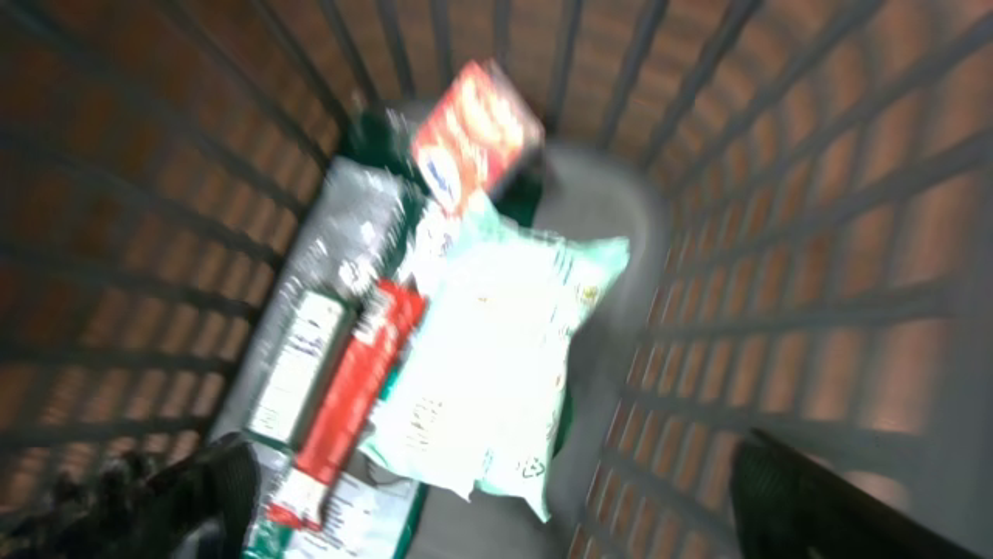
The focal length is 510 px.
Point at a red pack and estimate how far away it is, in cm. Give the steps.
Pixel: (394, 309)
Endpoints: (290, 525), (402, 290)
Span in pixels = √((402 - 290)² + (525 - 290)²) = 260 px
Real span ≈ 14.9 cm
Distance = focal length × real span / span in pixels = 510 × 14.9 / 260 = 29.2 cm
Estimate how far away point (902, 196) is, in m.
0.13
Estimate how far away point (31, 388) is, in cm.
19.6
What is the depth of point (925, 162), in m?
0.13
